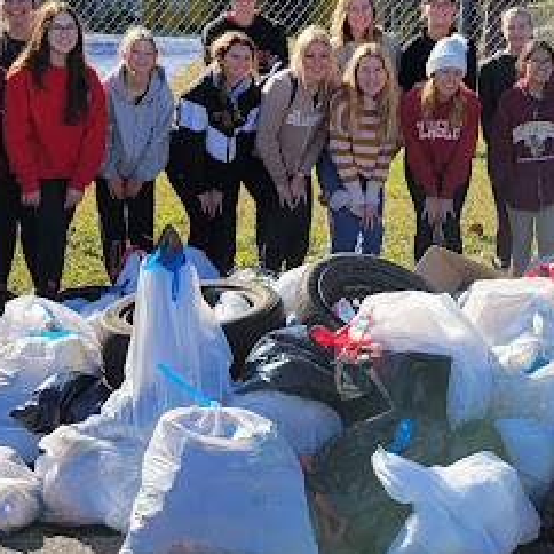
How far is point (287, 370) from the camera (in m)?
4.246
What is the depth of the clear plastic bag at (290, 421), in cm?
417.6
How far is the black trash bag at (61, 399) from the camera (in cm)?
442.2
